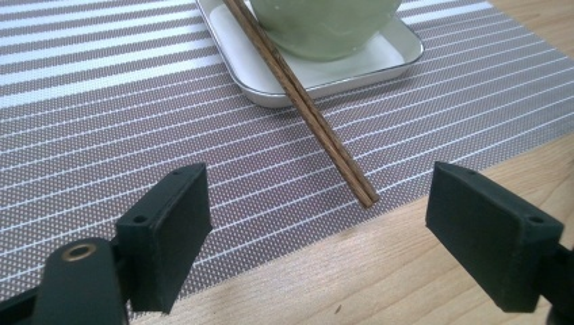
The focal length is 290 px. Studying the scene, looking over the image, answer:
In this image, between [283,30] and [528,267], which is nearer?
[528,267]

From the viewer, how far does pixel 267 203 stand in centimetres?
16.2

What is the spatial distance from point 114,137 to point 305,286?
0.465ft

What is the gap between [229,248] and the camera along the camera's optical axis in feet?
0.483

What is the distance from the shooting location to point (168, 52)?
225 mm

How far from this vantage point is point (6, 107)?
18.5cm

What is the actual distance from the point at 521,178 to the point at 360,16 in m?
0.144

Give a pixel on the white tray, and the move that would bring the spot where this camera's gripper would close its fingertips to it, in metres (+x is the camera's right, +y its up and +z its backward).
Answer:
(378, 61), offset (0.063, 0.088, -0.120)

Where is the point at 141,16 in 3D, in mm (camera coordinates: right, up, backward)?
(-125, 124, -249)

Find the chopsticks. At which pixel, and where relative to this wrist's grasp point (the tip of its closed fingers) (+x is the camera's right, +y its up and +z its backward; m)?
(303, 109), offset (0.000, 0.039, -0.059)

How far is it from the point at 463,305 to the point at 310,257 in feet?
0.251

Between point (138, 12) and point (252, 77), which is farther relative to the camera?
point (138, 12)

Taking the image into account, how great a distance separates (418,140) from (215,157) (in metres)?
0.133

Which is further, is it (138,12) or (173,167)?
(138,12)

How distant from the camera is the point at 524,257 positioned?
0.211 ft

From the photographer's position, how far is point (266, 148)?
0.182 m

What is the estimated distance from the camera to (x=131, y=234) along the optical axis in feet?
0.210

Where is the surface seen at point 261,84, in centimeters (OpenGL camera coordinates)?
(-1.8, 5.6, -21.0)

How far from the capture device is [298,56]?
8.79 inches
